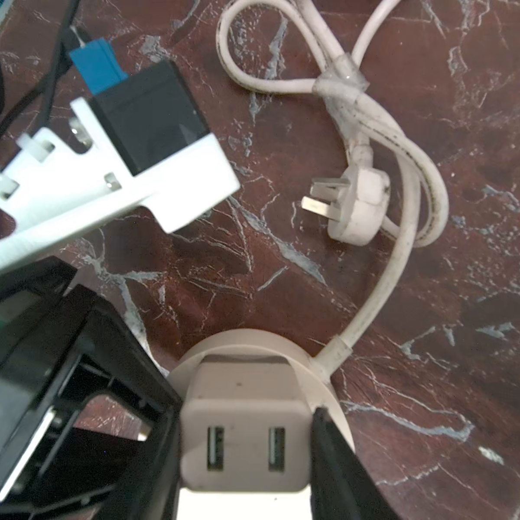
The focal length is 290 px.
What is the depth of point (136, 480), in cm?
6.5
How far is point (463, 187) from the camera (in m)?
0.161
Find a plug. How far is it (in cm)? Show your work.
Position in the image: (243, 391)
Edges: (180, 422), (310, 424)
Apparent span = √((310 - 180)² + (424 - 422)²) = 130 px
Physical span ≈ 3.8 cm
Depth = focal length × physical span / apparent span = 290 × 3.8 / 130 = 8.5 cm
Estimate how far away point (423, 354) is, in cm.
15.5
